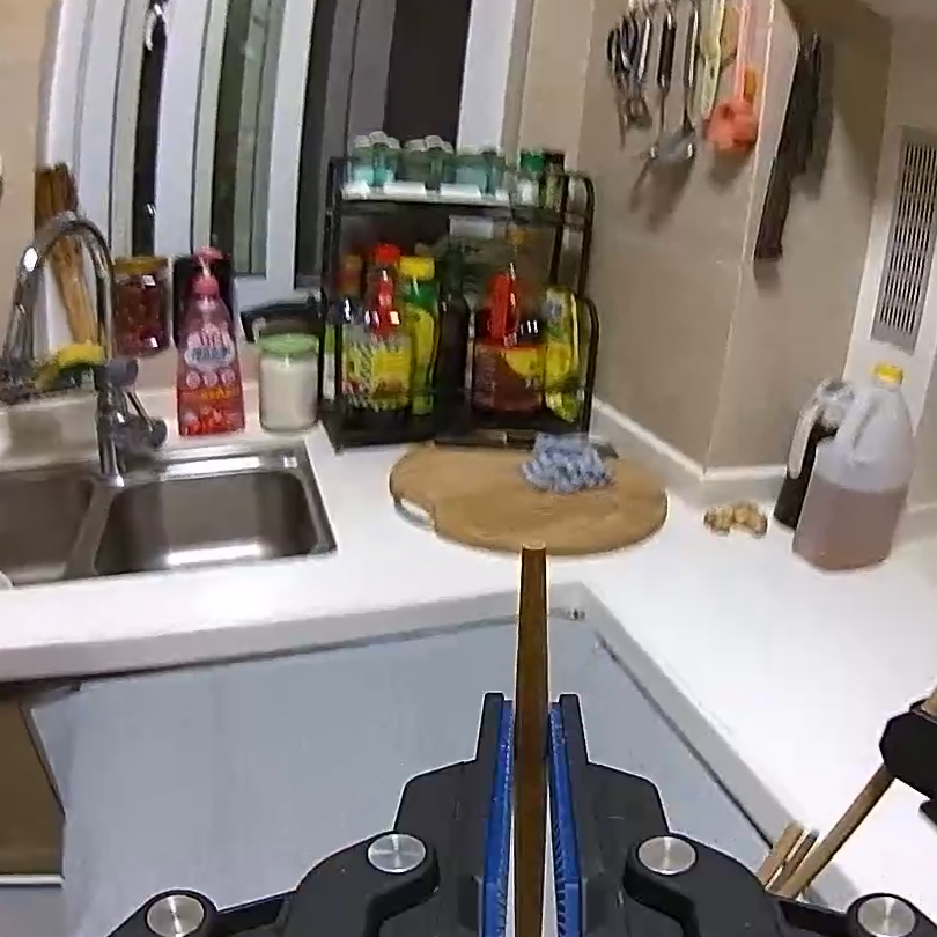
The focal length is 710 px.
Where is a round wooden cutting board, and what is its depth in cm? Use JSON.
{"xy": [471, 491], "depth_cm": 85.6}
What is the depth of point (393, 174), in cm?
88.4
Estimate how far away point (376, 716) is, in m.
0.574
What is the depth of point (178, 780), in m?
0.478
